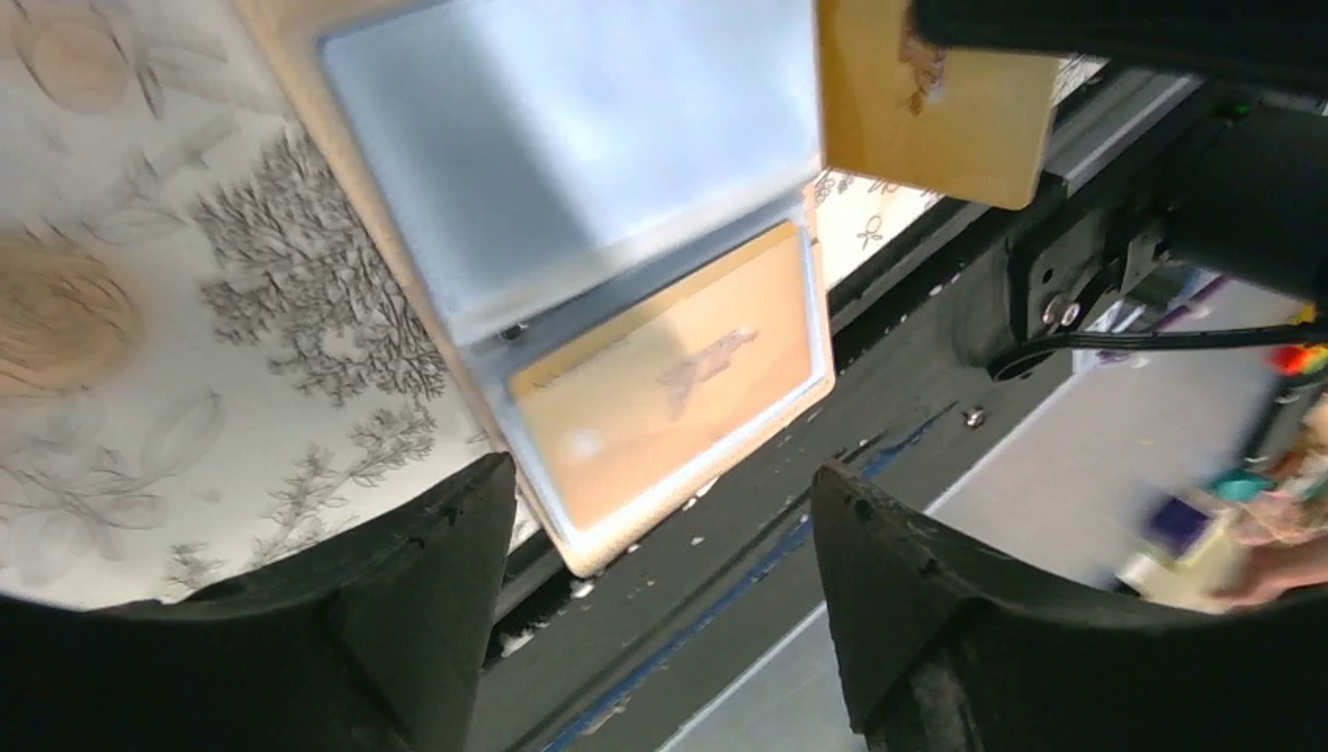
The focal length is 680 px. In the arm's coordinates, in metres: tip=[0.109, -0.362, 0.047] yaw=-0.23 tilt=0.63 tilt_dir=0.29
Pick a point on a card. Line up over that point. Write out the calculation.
Card: at (934, 110)
Where the gripper would land: (595, 404)
Offset right in the picture ~ 0.068 m
Offset up in the picture ~ 0.067 m
Picture right, in the arm's axes = (cos(yaw), sin(yaw)) = (cos(-0.23), sin(-0.23)) = (0.974, -0.228)
Picture up, in the arm's axes = (-sin(yaw), cos(yaw)) = (0.228, 0.974)
Move = offset right * picture right + offset up * picture up = 0.068 * (0.974, -0.228) + 0.067 * (0.228, 0.974) = (0.082, 0.050) m
Target = tip + move = (0.109, -0.362) + (0.082, 0.050) = (0.191, -0.312) m
Length of the move = sqrt(0.082**2 + 0.050**2) = 0.096 m
Lined up before moving (within 0.02 m)? 0.096 >= 0.02, so no
